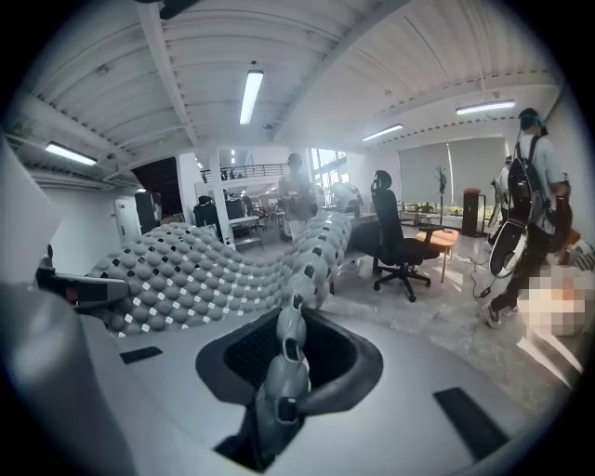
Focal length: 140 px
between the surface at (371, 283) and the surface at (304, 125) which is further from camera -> the surface at (304, 125)
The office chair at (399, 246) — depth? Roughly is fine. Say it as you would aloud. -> four feet
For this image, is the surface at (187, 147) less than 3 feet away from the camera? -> no
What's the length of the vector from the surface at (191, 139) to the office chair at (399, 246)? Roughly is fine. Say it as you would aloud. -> thirteen feet
